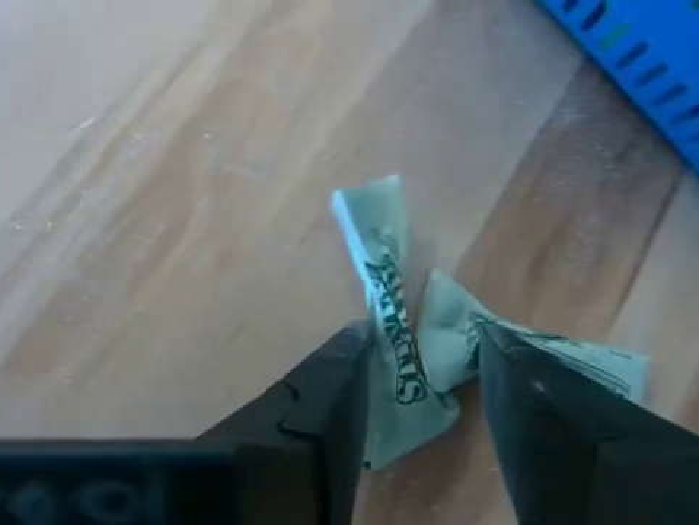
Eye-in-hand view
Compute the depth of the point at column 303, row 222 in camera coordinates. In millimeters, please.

103 millimeters

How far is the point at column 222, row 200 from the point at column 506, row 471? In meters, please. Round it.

0.08 meters

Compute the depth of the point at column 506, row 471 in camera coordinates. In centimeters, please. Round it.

9 centimeters

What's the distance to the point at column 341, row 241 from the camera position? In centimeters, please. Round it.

10 centimeters

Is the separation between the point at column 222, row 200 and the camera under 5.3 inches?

yes

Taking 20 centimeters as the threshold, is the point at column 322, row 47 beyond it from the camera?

no

